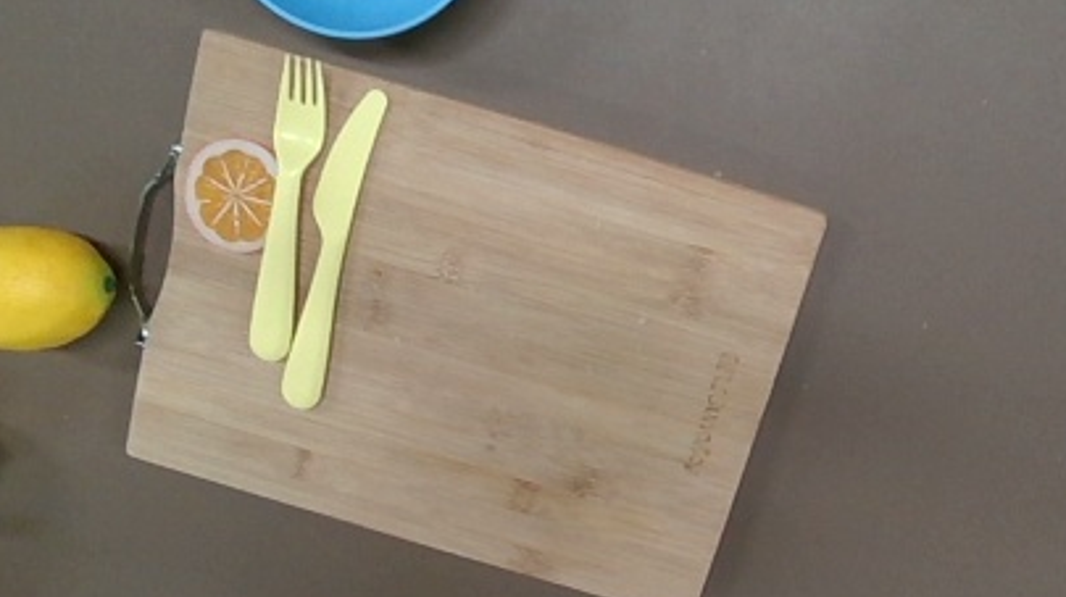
Is the orange at column 232, row 172 too wide for fingers limited to a 0.9 inches opening?
(a) No
(b) Yes
b
Which way does the orange at column 232, row 172 need to move, left or right, to be horizontally centred in the photo?
(a) left
(b) right
b
